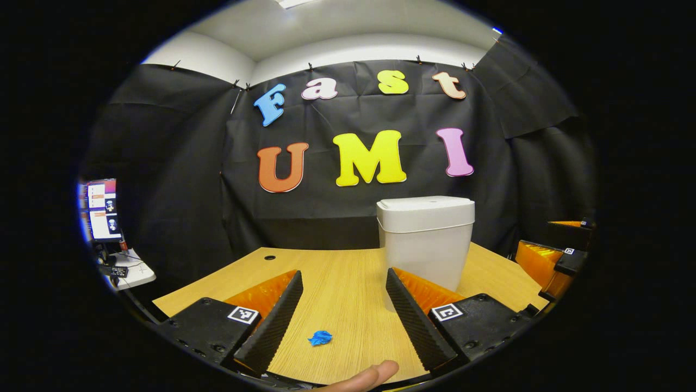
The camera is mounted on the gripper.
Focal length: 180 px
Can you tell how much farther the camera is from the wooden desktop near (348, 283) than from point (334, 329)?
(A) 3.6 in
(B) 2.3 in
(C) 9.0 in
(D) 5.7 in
C

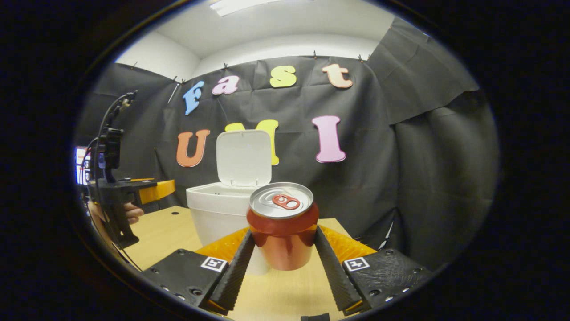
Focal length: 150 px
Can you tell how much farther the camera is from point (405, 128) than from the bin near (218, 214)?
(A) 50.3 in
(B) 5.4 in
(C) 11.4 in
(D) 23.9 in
C

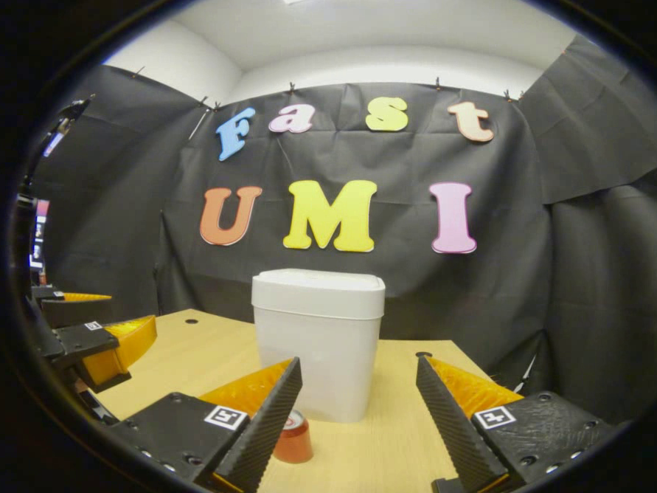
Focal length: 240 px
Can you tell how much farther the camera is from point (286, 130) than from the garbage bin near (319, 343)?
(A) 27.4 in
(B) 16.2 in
A

